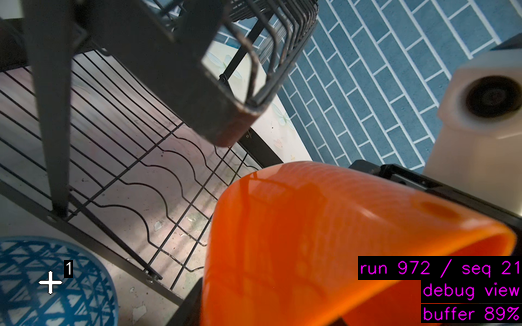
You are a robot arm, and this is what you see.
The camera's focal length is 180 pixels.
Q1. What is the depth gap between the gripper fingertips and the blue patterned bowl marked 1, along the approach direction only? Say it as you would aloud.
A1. three centimetres

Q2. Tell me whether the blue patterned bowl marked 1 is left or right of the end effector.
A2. left

